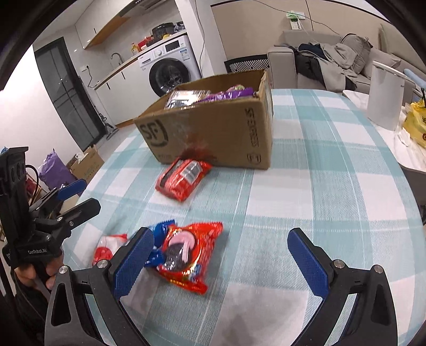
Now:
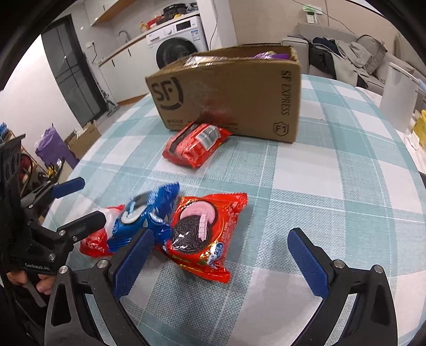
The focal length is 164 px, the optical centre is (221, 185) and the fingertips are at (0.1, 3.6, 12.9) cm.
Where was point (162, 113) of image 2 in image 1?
[152, 149]
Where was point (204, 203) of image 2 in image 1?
[187, 233]
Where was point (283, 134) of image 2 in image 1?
[257, 163]
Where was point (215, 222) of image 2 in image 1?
[194, 248]
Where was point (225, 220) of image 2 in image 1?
[202, 246]
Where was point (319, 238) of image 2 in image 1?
[288, 256]
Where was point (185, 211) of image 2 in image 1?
[172, 240]
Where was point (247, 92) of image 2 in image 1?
[219, 131]
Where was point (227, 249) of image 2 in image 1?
[206, 269]
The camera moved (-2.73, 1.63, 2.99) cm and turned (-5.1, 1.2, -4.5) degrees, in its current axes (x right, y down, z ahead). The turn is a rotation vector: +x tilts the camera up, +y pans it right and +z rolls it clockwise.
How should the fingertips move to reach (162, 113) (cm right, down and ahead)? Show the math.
Same point in image 1: (152, 149)
Lens distortion: too large to triangulate
Estimated depth ≈ 22.7 cm
Right of the camera ≈ -9.3 cm
Down from the camera ≈ -11.3 cm
Offset = (right, down, depth) - fingertips = (-9.3, -11.3, 22.7) - (0.1, 3.6, 12.9) = (-9.4, -14.9, 9.8) cm
Between the fingers? no
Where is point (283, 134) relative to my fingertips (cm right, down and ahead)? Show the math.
Same point in image 1: (257, 163)
Lens distortion: too large to triangulate
Estimated depth ≈ 17.7 cm
Right of the camera ≈ 7.4 cm
Down from the camera ≈ -6.0 cm
Offset = (right, down, depth) - fingertips = (7.4, -6.0, 17.7) - (0.1, 3.6, 12.9) = (7.3, -9.6, 4.8) cm
Between the fingers? no
